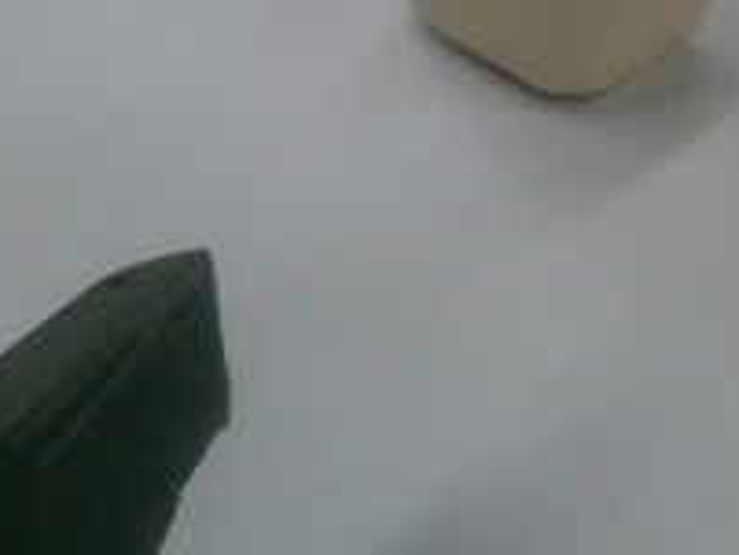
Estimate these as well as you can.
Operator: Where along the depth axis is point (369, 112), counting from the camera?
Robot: 23.1 cm
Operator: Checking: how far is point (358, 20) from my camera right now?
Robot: 26.3 cm
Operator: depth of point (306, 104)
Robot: 23.4 cm
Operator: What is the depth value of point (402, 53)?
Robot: 25.1 cm
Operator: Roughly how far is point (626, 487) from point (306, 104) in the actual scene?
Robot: 13.9 cm
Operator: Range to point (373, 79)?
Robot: 24.2 cm
